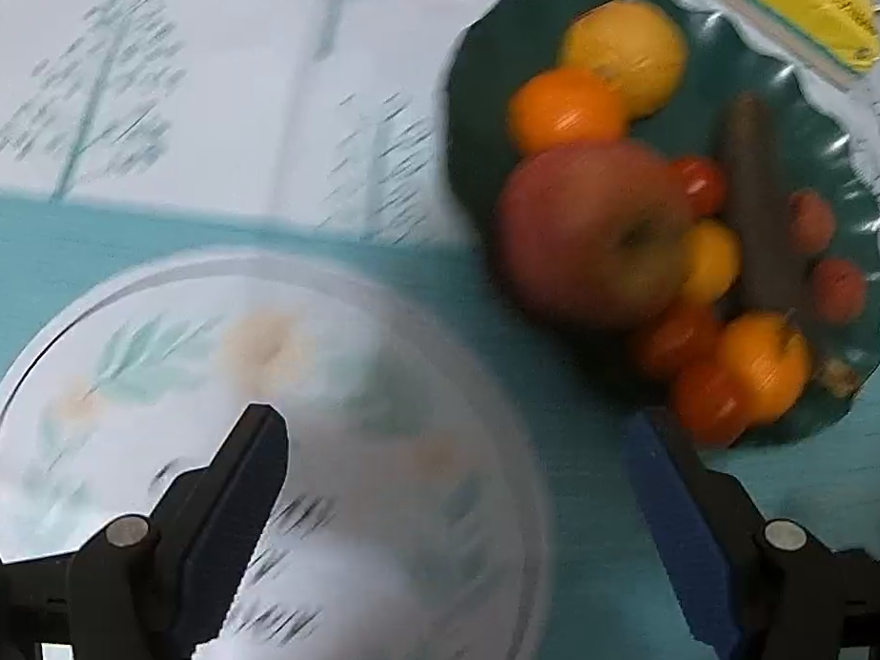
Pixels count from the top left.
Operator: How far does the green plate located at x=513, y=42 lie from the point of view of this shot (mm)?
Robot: Approx. 253 millimetres.
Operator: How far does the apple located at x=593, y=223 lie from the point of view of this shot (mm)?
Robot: Approx. 166 millimetres.
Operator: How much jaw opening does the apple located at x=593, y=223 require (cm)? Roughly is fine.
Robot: Approx. 6 centimetres.
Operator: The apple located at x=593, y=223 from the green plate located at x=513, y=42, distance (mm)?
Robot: Approx. 125 millimetres.
